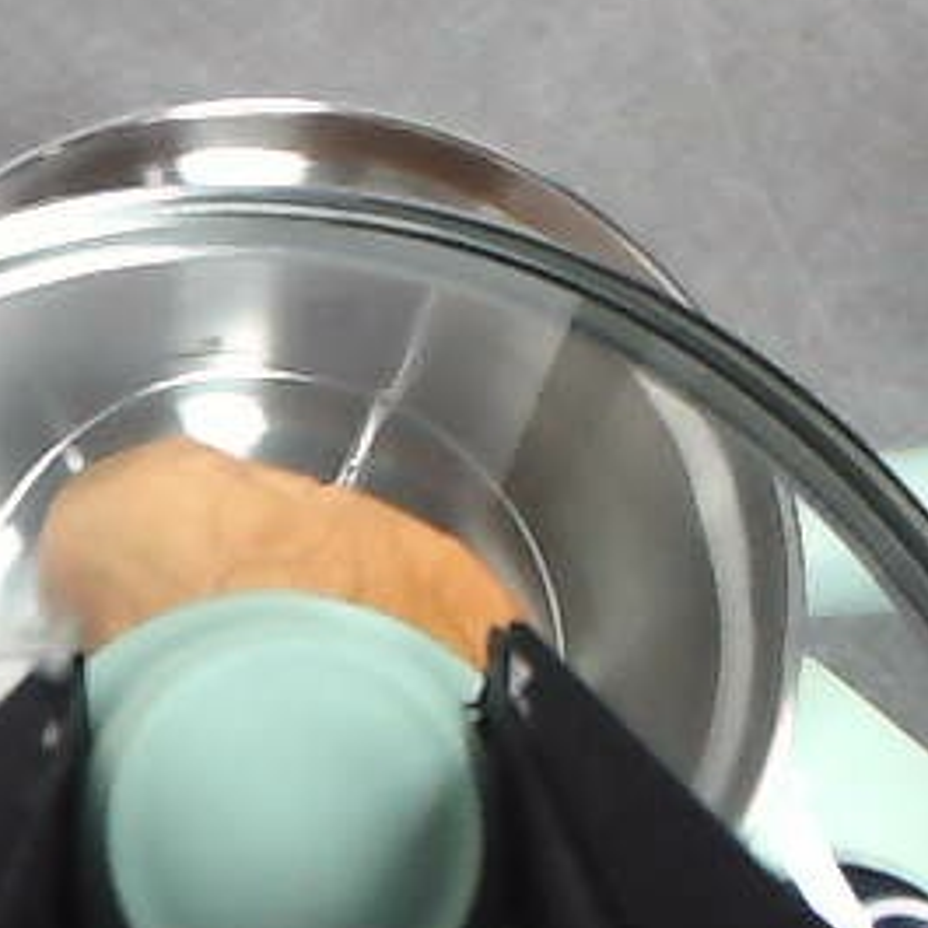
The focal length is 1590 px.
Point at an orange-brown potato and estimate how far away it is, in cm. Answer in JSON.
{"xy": [246, 523], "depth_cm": 19.0}
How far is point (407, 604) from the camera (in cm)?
19.9
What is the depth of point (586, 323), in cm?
17.8
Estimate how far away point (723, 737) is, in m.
0.195
